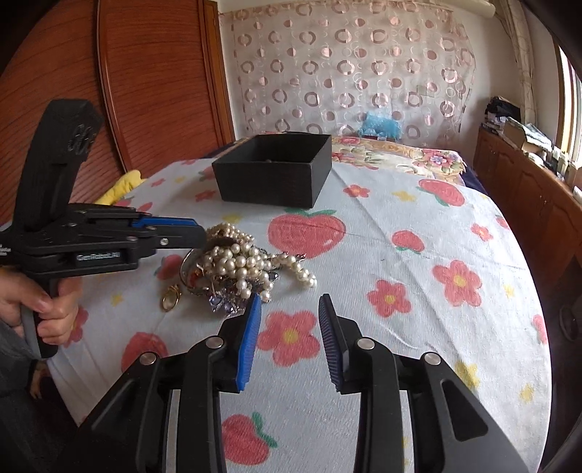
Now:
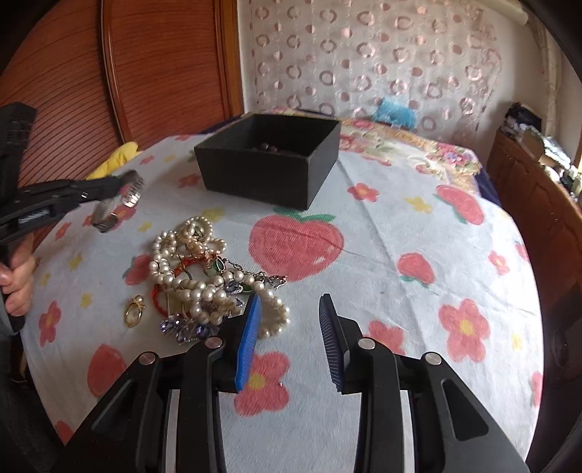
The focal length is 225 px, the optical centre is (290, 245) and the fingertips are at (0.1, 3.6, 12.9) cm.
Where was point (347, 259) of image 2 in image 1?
[350, 239]
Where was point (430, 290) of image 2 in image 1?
[422, 255]
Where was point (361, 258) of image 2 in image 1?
[361, 238]
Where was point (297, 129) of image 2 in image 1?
[295, 143]
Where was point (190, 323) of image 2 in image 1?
[237, 295]
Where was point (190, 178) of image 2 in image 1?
[205, 194]
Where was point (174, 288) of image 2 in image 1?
[212, 270]
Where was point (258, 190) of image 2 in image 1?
[270, 195]
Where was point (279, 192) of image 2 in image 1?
[287, 195]
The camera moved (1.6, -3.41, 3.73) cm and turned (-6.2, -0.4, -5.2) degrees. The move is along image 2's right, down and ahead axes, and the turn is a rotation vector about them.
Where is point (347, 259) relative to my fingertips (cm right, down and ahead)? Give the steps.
Match in image 1: (350, 239)
Lens distortion: small
Corrected for the turn = (350, 239) rotated by (6.2, 0.4, 5.2) degrees = (354, 220)
Parallax in y = 220 - 259 = -39 px
Pixels from centre = 220 - 245 = -25 px
Depth = (focal length × move down - pixels from centre × move ahead) / parallax = (225 × (-3.41) - (-25) × 3.73) / (-39) = (-767.25 - (-93.25)) / (-39) = -674 / (-39) = 17.3 cm
Right of the camera = (x - centre x) × depth / focal length = (347 - 290) × 17.3 / 225 = 4.4 cm
Down from the camera = (y - centre y) × depth / focal length = (259 - 245) × 17.3 / 225 = 1.1 cm
Offset = (right, down, depth) - fingertips = (4.4, 1.1, 17.3) - (0.1, 3.6, 12.9) = (4.3, -2.5, 4.4) cm
Between the fingers? no
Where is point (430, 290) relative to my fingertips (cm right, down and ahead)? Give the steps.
Match in image 1: (422, 255)
Lens distortion: too large to triangulate
Depth by eye ≈ 14.8 cm
Right of the camera ≈ 11.0 cm
Down from the camera ≈ 3.5 cm
Offset = (right, down, depth) - fingertips = (11.0, 3.5, 14.8) - (0.1, 3.6, 12.9) = (10.9, -0.1, 1.9) cm
Between the fingers? no
